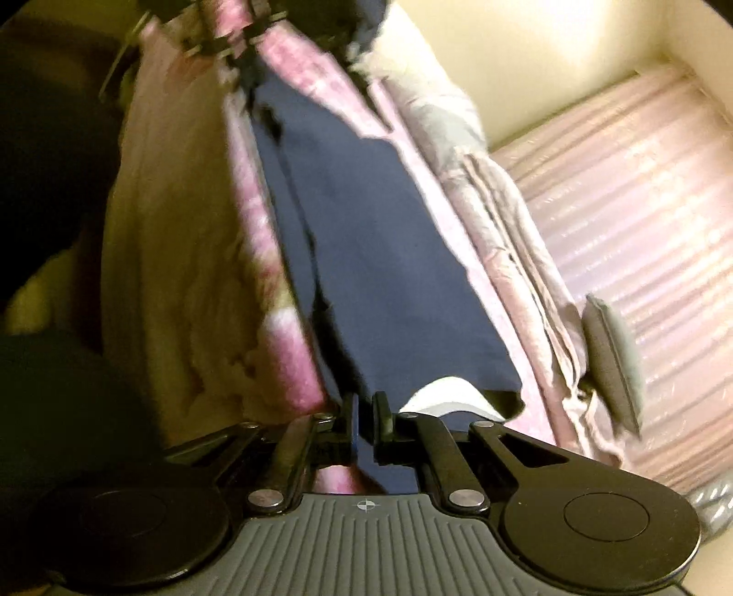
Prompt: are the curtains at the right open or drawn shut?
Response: drawn shut

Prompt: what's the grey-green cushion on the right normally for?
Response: resting or leaning on

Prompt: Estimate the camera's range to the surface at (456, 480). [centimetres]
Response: 6.3 centimetres.

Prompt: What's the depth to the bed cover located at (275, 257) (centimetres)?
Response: 16.3 centimetres.

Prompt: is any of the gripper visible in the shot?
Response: Yes, its black and grey parts show along the bottom edge.

